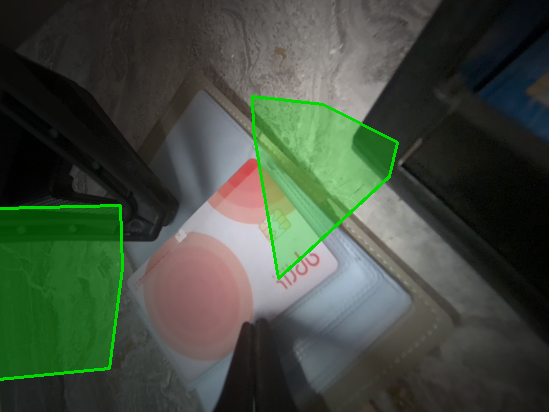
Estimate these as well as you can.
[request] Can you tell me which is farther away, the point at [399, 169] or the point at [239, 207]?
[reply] point at [239, 207]
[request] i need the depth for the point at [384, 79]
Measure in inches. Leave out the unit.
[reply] 4.1
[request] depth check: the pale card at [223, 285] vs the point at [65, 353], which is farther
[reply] point at [65, 353]
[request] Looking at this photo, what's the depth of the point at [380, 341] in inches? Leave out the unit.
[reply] 3.4
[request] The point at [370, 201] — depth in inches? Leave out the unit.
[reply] 3.9
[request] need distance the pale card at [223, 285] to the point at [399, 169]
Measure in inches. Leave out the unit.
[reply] 3.1
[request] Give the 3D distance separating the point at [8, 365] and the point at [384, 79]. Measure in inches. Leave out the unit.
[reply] 12.1
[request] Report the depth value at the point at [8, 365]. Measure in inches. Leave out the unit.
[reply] 6.2
